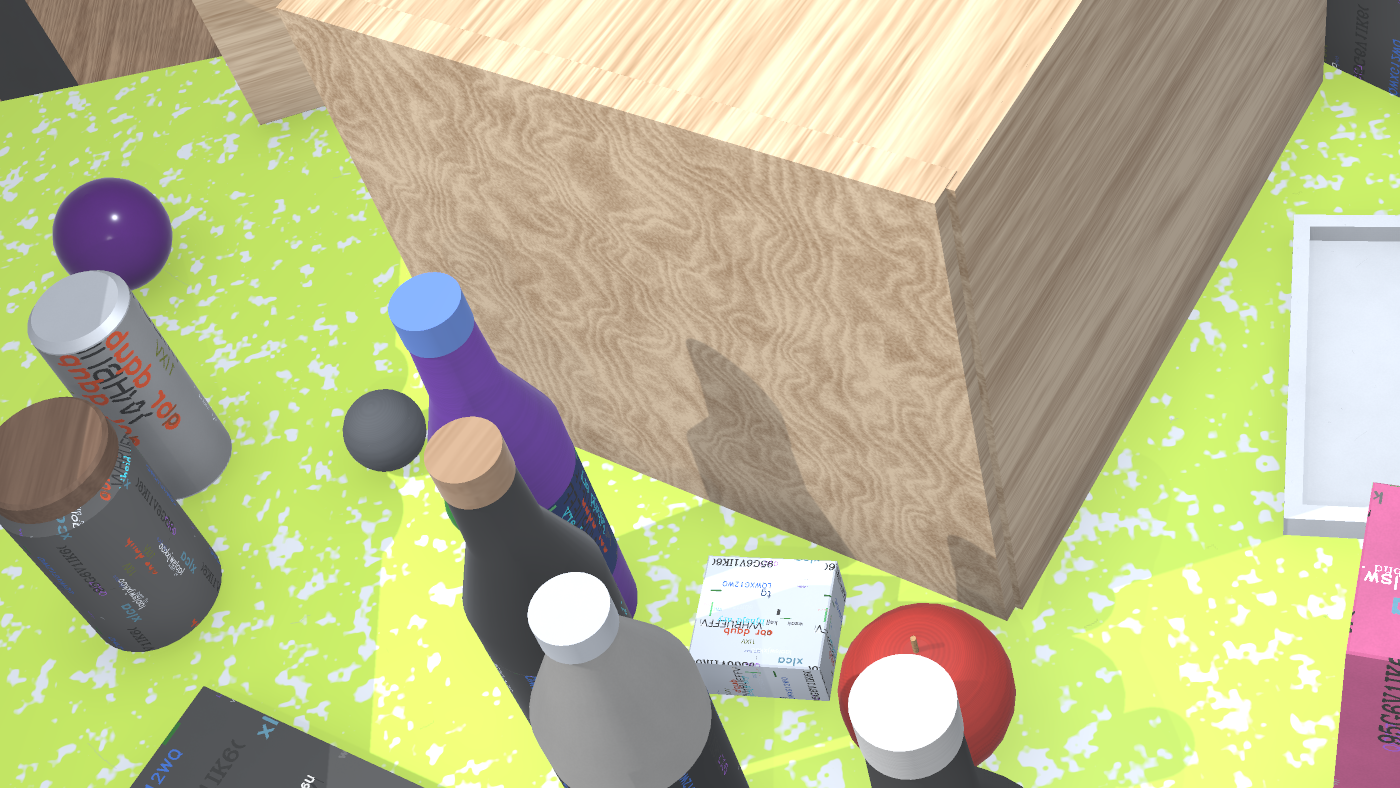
Which is farther from the spot the photo was taken from, the bottle near (620, 697) or the ball near (384, 430)?
[A] the bottle
[B] the ball
-> [B] the ball
In terms of depth, which comes first from the camera: the can near (130, 377) or pixel (186, 333)?
[A] the can near (130, 377)
[B] pixel (186, 333)
-> [A] the can near (130, 377)
Is the camera more than 2.4 m away from pixel (1220, 255)?
[A] Yes
[B] No
-> [B] No
Which is closer: pixel (959, 44), pixel (970, 777)?
[A] pixel (959, 44)
[B] pixel (970, 777)
-> [B] pixel (970, 777)
Based on this photo, what's the distance between the can near (130, 377) and the ball near (384, 430)?
[A] 0.940 m
[B] 0.247 m
[C] 0.482 m
[D] 0.127 m
-> [D] 0.127 m
